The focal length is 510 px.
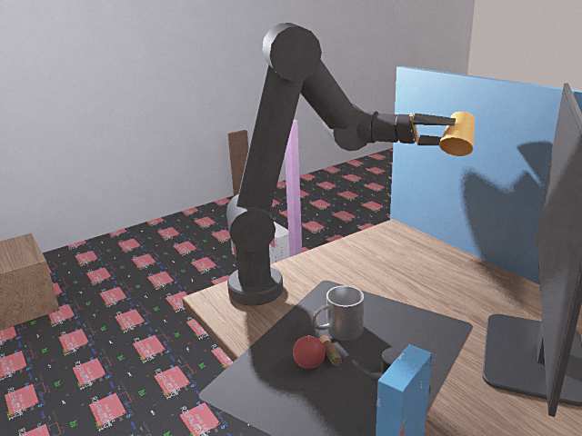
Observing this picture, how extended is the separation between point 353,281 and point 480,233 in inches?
13.62

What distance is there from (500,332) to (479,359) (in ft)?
0.29

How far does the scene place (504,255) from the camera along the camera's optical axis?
48.62 inches

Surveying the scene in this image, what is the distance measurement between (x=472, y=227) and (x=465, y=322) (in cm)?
31.5

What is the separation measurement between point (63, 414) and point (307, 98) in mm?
1802

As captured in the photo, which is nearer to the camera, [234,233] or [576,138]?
[576,138]

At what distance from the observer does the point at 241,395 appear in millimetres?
897

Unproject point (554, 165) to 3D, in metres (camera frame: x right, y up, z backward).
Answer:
(0.501, 0.099, -0.974)

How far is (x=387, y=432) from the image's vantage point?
686 millimetres

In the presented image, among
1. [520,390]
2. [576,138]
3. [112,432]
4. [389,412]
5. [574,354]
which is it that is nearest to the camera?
[389,412]

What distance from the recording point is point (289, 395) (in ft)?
2.93

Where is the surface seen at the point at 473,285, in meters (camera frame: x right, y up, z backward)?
(0.421, -0.157, -1.184)

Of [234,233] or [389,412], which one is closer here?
[389,412]

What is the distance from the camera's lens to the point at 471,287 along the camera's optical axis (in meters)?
1.18

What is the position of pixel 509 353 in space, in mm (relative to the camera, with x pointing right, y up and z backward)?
(407, -253, -953)

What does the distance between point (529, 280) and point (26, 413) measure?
2038mm

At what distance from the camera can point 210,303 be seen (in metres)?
1.16

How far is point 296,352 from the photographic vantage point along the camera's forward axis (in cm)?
93.3

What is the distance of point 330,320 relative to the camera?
40.17 inches

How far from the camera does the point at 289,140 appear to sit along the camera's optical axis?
2.27m

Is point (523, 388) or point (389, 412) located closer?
point (389, 412)

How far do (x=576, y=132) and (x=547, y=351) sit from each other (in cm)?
32.5

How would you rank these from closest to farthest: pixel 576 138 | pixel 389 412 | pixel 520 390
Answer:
pixel 389 412
pixel 576 138
pixel 520 390
